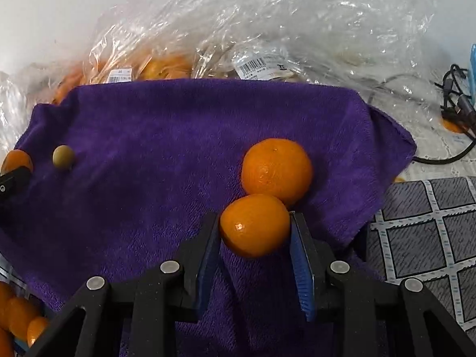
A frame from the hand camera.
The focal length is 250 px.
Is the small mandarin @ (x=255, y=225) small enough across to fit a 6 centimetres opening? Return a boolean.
True
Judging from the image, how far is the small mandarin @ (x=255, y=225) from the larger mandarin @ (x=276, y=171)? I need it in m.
The distance is about 0.04 metres.
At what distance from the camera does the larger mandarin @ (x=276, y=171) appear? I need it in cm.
13 centimetres or so.
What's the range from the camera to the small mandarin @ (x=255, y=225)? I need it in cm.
Somewhere near 10 centimetres.
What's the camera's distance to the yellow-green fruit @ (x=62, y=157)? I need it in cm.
The depth is 19 centimetres.
